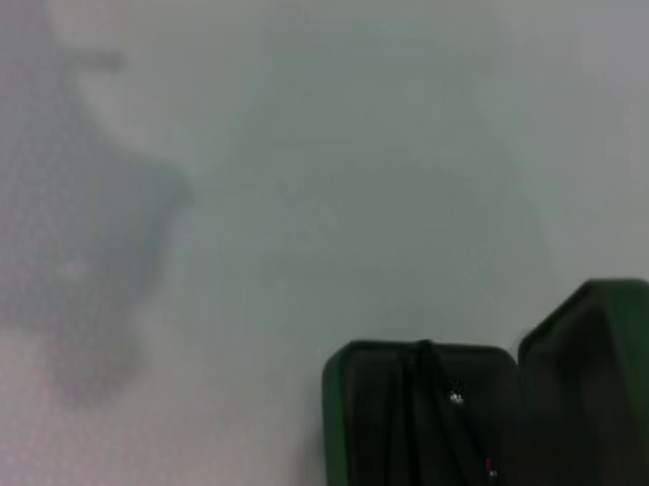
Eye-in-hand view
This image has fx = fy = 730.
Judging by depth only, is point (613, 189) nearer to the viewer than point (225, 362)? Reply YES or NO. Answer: NO
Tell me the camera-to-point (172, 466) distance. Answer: roughly 21.9 centimetres
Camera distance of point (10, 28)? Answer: roughly 26.1 centimetres
